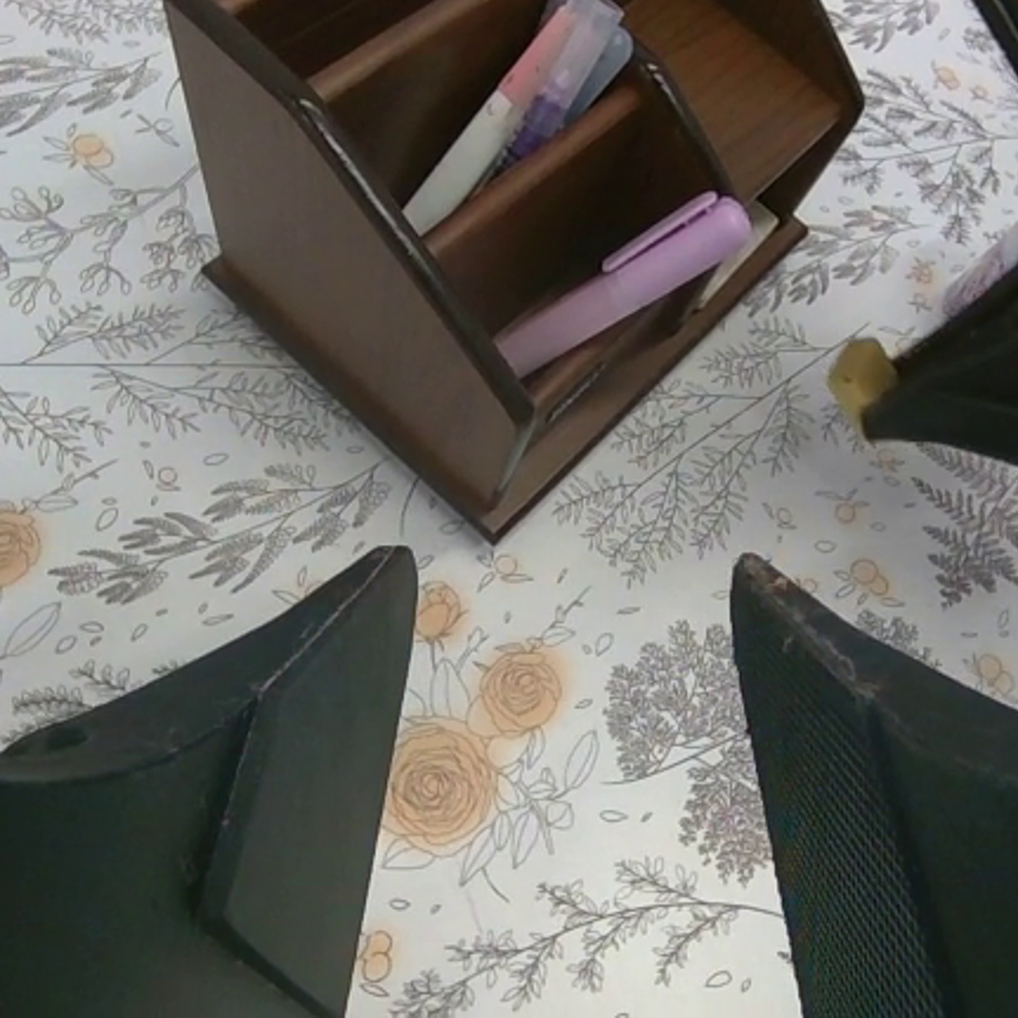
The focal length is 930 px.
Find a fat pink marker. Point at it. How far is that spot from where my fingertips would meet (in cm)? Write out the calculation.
Where the fingertips would meet: pixel (565, 572), depth ~ 14.9 cm
Fat pink marker: pixel (629, 282), depth ~ 28.6 cm
Ahead = object depth - fingertip depth = 28.6 - 14.9 = 13.7 cm
Right of the fingertips ~ 1.8 cm
Down from the fingertips ~ -7.3 cm
Distance = sqrt(ahead**2 + right**2 + down**2) = sqrt(13.7**2 + 1.8**2 + (-7.3)**2) = 15.6 cm
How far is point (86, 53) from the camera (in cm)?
37.2
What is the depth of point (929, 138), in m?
0.46
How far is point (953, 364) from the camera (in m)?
0.29
